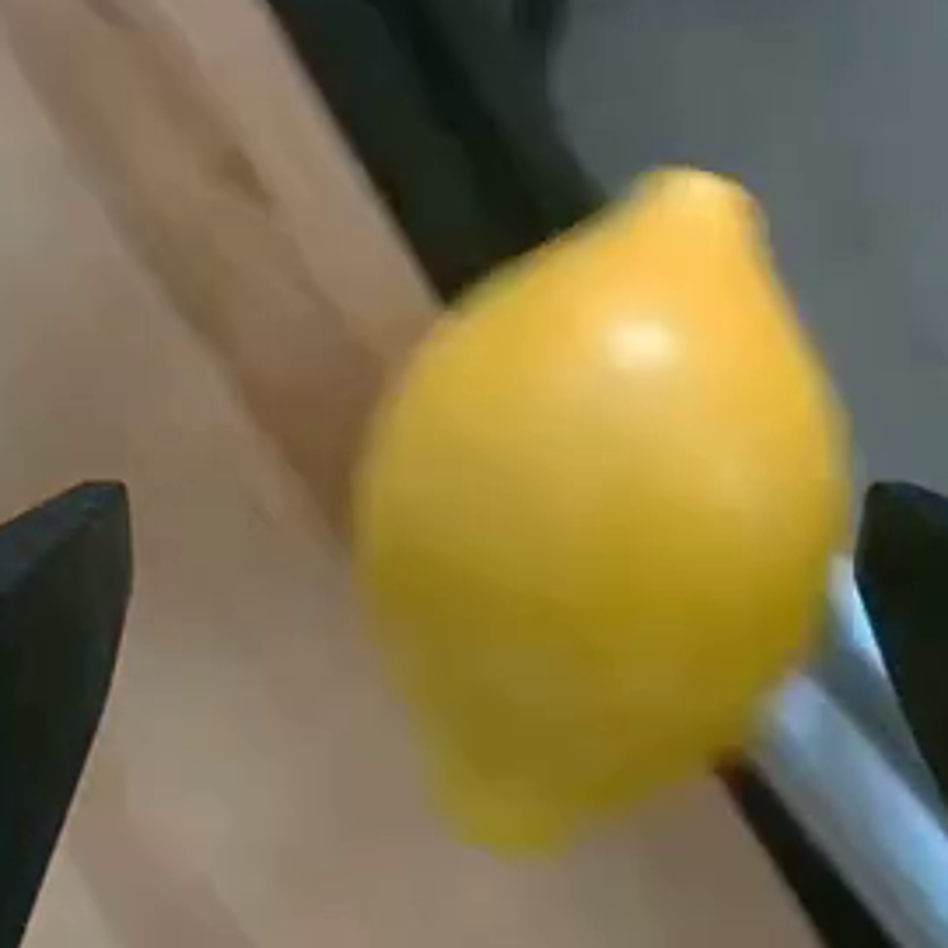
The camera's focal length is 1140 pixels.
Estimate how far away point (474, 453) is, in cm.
9.5
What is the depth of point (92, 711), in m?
0.095
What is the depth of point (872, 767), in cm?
11.2
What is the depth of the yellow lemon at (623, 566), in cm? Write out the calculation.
Physical span ≈ 4.7 cm
Edges: (497, 269), (710, 768)
Span in the image = √((710 - 497)² + (768 - 269)²) = 543 px
Distance = focal length × physical span / span in the image = 1140 × 4.7 / 543 = 9.9 cm
